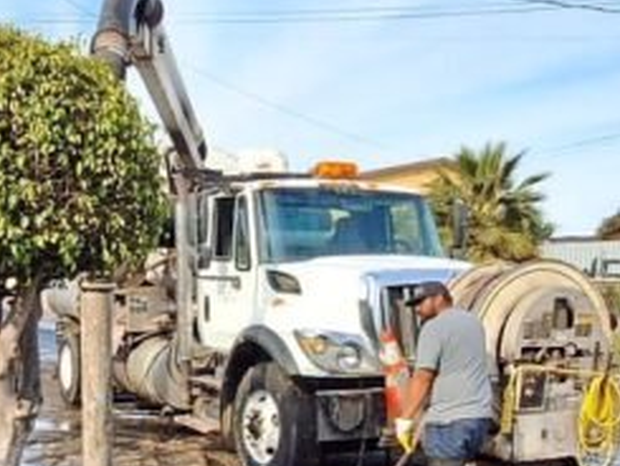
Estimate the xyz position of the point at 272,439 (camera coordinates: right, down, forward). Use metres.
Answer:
(-0.31, 1.71, 9.07)

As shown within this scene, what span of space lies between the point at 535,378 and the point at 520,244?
2118 centimetres

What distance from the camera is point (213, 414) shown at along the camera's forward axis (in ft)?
35.0

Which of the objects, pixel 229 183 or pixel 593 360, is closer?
pixel 593 360

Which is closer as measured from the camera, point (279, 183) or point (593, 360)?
point (593, 360)

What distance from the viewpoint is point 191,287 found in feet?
35.4

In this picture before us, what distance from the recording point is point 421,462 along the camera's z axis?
10005 millimetres

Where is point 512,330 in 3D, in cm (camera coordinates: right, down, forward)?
(141, 68, 775)

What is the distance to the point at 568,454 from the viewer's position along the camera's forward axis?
785cm

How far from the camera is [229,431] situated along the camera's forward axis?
32.1 ft

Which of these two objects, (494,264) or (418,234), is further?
(418,234)

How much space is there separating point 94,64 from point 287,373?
14.3 feet

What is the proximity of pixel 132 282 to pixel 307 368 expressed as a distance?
504cm

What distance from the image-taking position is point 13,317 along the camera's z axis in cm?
505

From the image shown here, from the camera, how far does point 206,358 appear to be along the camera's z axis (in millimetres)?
10609

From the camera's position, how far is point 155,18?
10905 mm

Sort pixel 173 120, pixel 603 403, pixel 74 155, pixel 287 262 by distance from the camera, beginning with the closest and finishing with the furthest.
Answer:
1. pixel 74 155
2. pixel 603 403
3. pixel 287 262
4. pixel 173 120

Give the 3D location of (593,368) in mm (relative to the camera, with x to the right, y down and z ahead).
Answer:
(2047, 982, 8023)

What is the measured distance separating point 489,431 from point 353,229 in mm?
2876

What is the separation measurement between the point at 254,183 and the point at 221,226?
562 mm

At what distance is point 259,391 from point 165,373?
8.80 ft

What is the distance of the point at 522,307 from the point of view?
7.79 m

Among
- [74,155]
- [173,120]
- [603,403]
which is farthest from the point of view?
[173,120]
